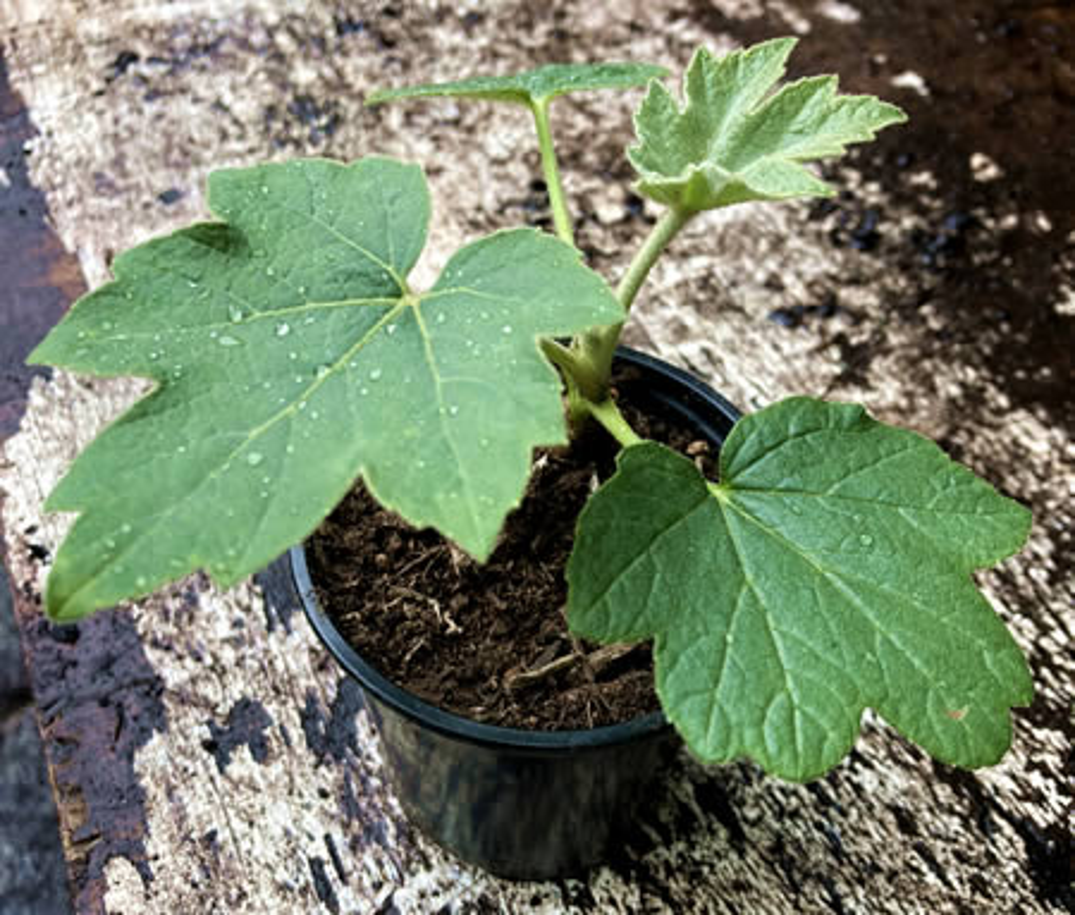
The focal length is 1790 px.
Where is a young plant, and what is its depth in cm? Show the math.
Location: (507, 383)
Edge pixels: (99, 290), (1009, 555)
Apparent size = √((1009 − 99)² + (555 − 290)²) = 948 px
Real size ≈ 19.4 cm
Distance = focal length × real size / apparent size = 1790 × 19.4 / 948 = 36.6 cm
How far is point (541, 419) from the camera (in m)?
0.344
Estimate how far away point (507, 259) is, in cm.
37.2
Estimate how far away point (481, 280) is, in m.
0.371
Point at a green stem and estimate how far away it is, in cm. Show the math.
Location: (627, 297)
Edge pixels: (584, 392), (674, 209)
Apparent size = √((674 − 584)² + (392 − 209)²) = 204 px
Real size ≈ 4.6 cm
Distance = focal length × real size / apparent size = 1790 × 4.6 / 204 = 40.4 cm
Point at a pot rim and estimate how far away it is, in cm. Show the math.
Location: (469, 725)
Edge pixels: (407, 715), (736, 414)
Apparent size = √((736 − 407)² + (715 − 414)²) = 446 px
Real size ≈ 9.8 cm
Distance = focal length × real size / apparent size = 1790 × 9.8 / 446 = 39.3 cm
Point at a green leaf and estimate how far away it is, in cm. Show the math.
Location: (306, 378)
Edge pixels: (48, 502), (584, 268)
Apparent size = √((584 − 48)² + (502 − 268)²) = 585 px
Real size ≈ 11.7 cm
Distance = focal length × real size / apparent size = 1790 × 11.7 / 585 = 35.8 cm
